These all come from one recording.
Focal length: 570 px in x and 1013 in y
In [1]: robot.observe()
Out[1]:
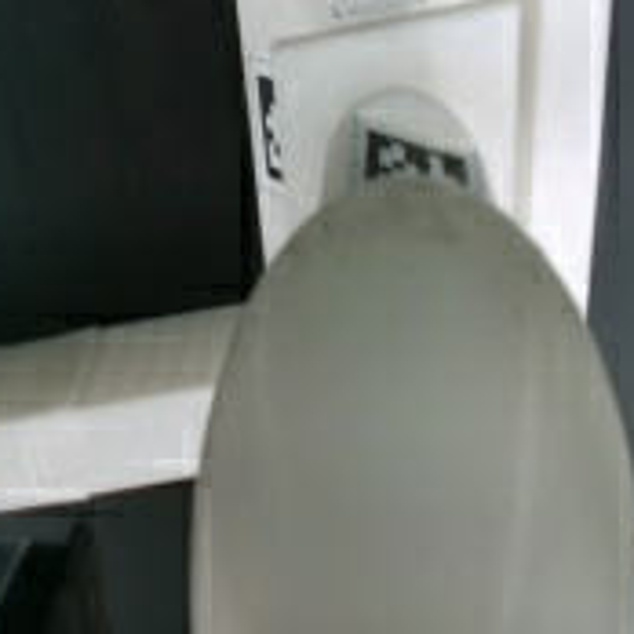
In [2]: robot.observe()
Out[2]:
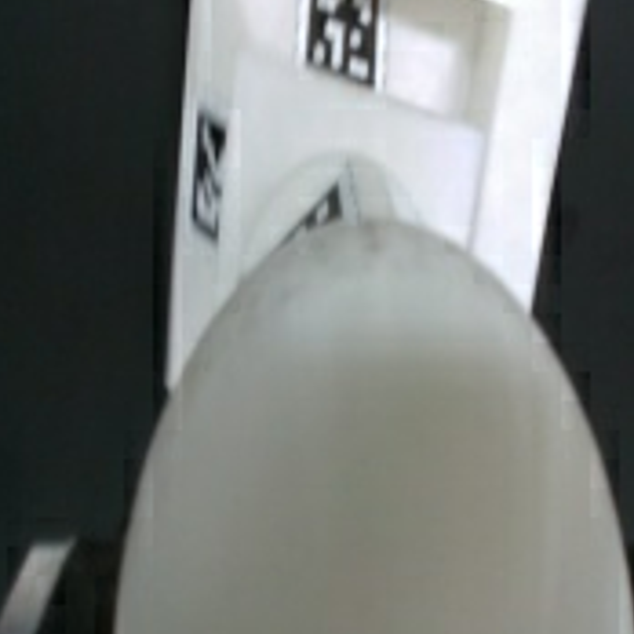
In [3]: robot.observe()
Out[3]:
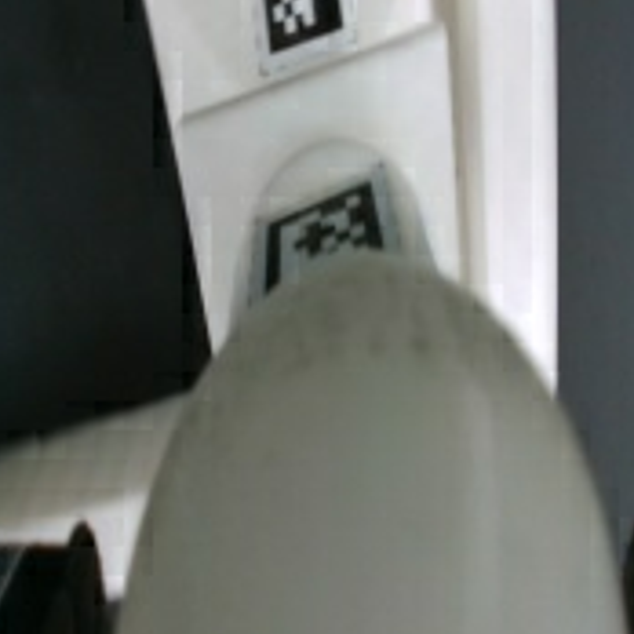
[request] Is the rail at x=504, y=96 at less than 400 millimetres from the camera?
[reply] Yes.
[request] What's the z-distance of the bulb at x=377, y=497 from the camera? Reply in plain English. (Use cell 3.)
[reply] Along the camera's viewing axis, the bulb at x=377, y=497 is 59 millimetres out.
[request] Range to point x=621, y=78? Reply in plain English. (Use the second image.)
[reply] Point x=621, y=78 appears at a camera distance of 189 millimetres.
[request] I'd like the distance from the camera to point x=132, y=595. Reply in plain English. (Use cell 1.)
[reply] From where the picture was taken, point x=132, y=595 is about 257 millimetres away.
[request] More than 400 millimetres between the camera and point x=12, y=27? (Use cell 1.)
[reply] No.
